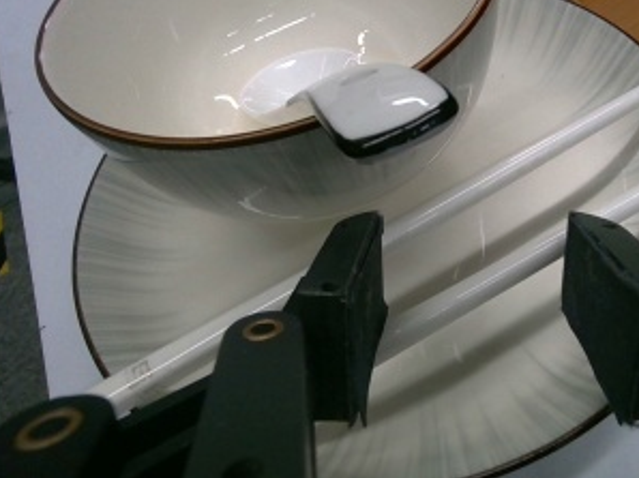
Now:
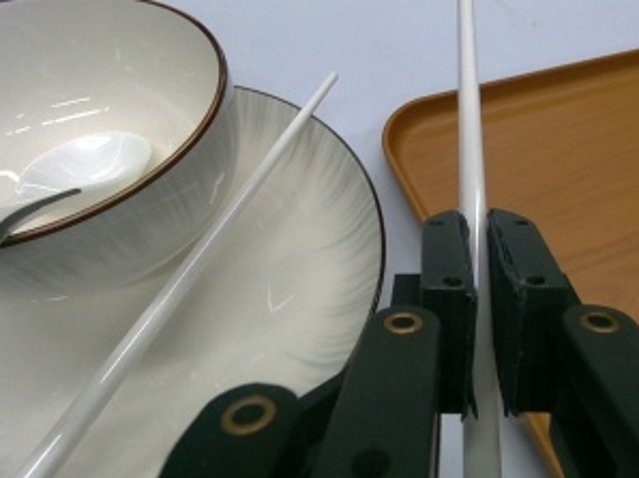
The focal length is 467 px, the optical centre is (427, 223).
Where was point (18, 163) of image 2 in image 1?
[236, 86]
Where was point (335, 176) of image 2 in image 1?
[554, 38]
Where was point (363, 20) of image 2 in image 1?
out of view
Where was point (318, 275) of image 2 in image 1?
[575, 142]
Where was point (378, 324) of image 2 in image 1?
on the gripper
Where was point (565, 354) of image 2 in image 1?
on the gripper
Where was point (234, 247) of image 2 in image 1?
[468, 138]
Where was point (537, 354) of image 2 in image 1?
on the gripper
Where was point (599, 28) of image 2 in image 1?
out of view
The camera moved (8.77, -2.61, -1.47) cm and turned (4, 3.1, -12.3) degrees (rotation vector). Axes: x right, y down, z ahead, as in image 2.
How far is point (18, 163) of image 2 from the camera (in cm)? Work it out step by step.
Match in image 1: (236, 86)
Lens distortion: small
Corrected for the turn = (236, 86) rotated by (-4, -3.1, 12.3) degrees = (241, 78)
Shift in x = 241 - 18 = 223 px
Pixels from centre = 241 - 427 = -186 px
Depth = (focal length * move right - pixels from centre * move ahead) / shift = (467 * 8.77 - (-186) * (-1.47)) / 223 = (4095.59 - 273.42) / 223 = 3822.17 / 223 = 17.1 cm
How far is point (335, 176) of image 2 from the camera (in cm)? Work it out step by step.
Match in image 1: (554, 38)
Lens distortion: small
Corrected for the turn = (554, 38) rotated by (-4, -3.1, 12.3) degrees = (556, 104)
Shift in x = 556 - 335 = 221 px
Pixels from centre = 556 - 427 = 129 px
Depth = (focal length * move right - pixels from centre * move ahead) / shift = (467 * 8.77 - 129 * (-1.47)) / 221 = (4095.59 - (-189.63)) / 221 = 4285.22 / 221 = 19.4 cm
